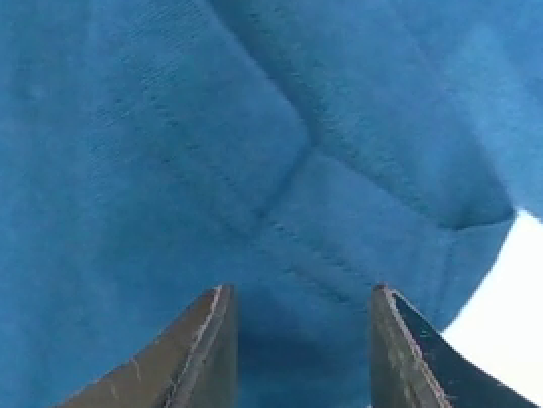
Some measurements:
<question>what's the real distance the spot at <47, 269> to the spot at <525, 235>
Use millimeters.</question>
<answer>103</answer>
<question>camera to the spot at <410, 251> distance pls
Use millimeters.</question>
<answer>164</answer>
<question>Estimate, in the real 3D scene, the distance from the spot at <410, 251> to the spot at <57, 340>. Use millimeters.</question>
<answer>80</answer>
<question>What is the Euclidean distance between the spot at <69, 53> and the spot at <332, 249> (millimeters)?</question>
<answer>69</answer>
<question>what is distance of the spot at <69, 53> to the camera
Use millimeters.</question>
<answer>170</answer>
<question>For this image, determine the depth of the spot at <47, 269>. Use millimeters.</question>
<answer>176</answer>
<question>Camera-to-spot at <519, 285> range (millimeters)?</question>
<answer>166</answer>
